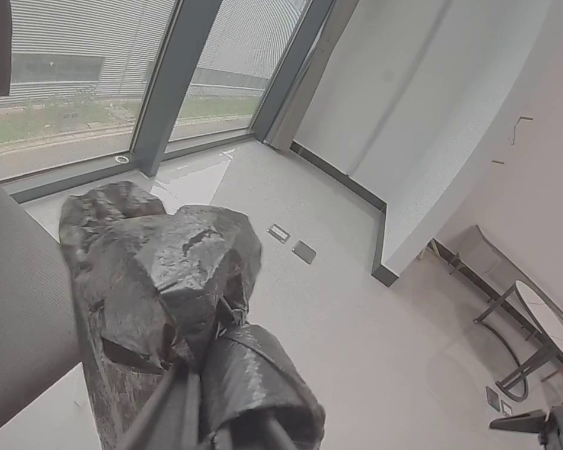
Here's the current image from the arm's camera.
The front-to-back separation from point (332, 320) back to point (373, 210) is 1.49 metres.
The camera is separated from point (58, 345) by 0.29 metres.
The camera is separated from point (114, 115) by 1.15 metres.
